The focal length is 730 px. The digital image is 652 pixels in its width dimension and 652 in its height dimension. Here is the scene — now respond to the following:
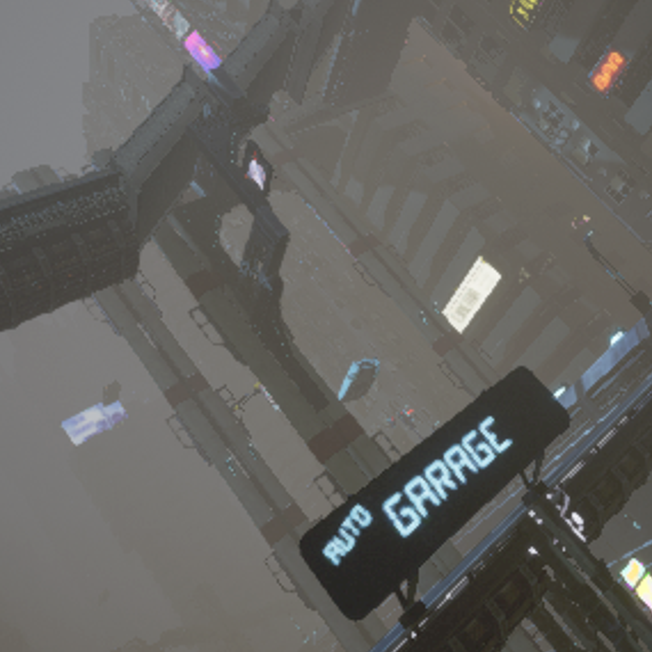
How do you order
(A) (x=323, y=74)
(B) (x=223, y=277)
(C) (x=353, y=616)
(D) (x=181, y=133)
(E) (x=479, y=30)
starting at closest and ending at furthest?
1. (C) (x=353, y=616)
2. (D) (x=181, y=133)
3. (B) (x=223, y=277)
4. (E) (x=479, y=30)
5. (A) (x=323, y=74)

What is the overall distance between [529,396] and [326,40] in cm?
2902

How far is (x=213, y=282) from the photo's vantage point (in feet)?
110

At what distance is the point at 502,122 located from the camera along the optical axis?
197ft

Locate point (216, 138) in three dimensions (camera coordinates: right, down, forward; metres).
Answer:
(-4.21, -7.67, 29.81)

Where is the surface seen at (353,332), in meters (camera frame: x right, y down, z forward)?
(3.41, 0.32, 78.75)

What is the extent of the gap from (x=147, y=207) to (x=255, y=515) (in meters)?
17.5

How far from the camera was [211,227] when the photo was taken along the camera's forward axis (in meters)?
34.2

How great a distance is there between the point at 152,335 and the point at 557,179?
112ft

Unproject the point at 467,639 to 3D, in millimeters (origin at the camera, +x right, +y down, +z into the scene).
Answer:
(3541, 7367, 18221)

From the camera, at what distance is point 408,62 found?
6168 cm

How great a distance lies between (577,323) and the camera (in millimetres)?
50231

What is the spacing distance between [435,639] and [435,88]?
2049 inches

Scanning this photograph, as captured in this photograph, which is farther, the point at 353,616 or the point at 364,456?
the point at 364,456

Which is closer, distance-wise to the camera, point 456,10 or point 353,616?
point 353,616

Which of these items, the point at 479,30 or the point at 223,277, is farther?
the point at 479,30

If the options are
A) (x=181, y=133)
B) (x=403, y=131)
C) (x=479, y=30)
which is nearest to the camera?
(x=181, y=133)

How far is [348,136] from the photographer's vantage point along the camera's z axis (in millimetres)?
59788

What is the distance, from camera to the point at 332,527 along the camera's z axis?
16424mm

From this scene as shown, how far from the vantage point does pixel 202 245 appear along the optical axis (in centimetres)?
3388

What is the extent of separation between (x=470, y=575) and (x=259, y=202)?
1597 cm

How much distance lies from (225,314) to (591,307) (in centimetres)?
2989

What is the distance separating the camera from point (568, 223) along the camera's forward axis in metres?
55.5
